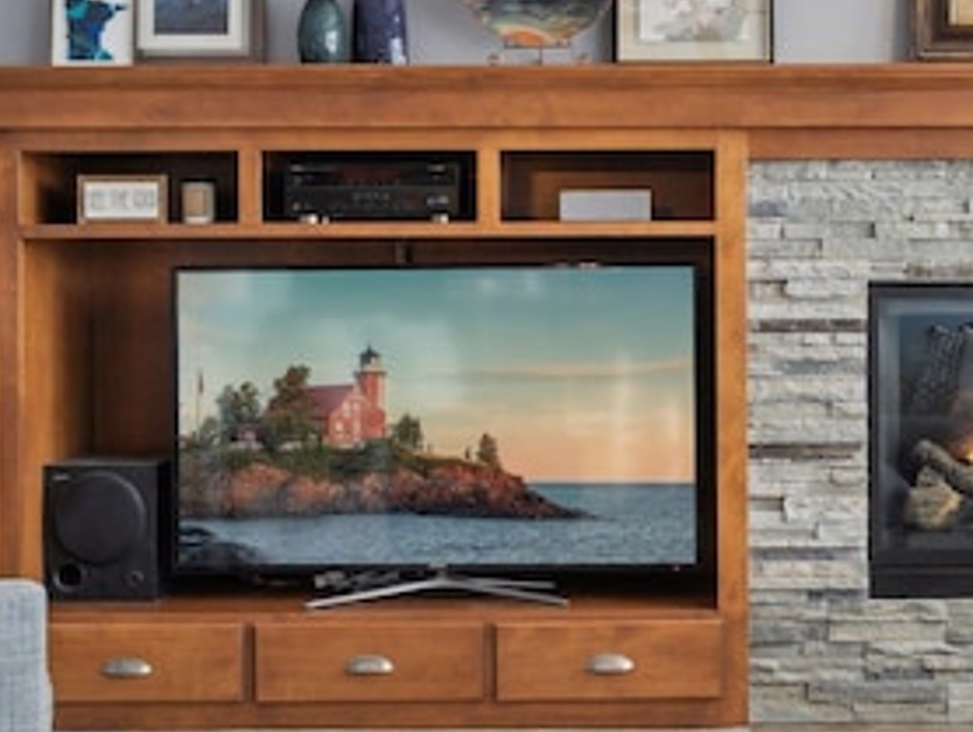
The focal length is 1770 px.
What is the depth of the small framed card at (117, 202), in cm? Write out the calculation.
Edges: (76, 198), (167, 198)
Real size ≈ 21.7 cm
Size in the image = 167 − 76 = 91 px
Distance from the camera = focal length × real size / size in the image = 1770 × 21.7 / 91 = 422.1 cm
